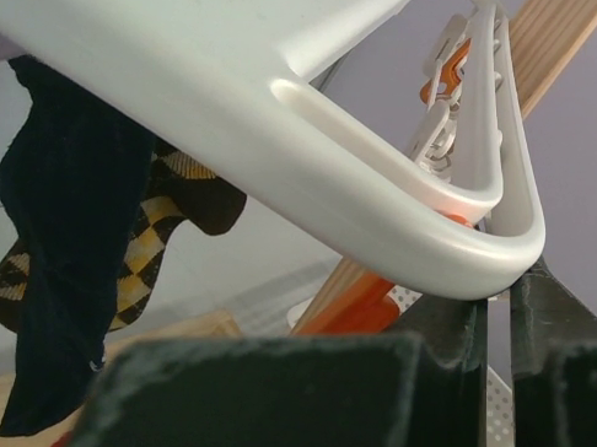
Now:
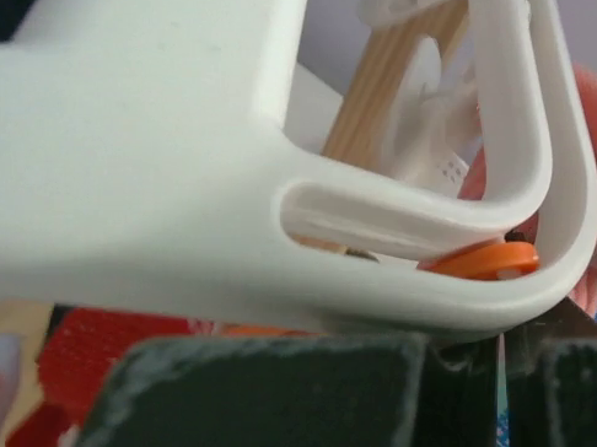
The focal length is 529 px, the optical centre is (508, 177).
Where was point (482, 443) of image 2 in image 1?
on the gripper
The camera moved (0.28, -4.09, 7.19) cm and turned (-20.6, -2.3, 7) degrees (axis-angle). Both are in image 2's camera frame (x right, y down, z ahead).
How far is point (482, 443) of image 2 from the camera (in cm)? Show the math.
In image 1: it moves with the camera, so can't triangulate
Depth ≈ 6.4 cm
